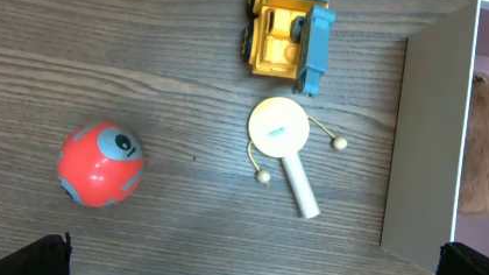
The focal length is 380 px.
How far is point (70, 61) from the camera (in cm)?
30.5
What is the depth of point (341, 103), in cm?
33.4
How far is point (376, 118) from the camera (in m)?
0.337
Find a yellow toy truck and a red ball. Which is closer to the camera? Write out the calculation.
Yellow toy truck: at (285, 34), depth ≈ 27.1 cm
Red ball: at (99, 159), depth ≈ 24.6 cm
Compare the depths: 24.6 < 27.1
Closer to the camera: red ball
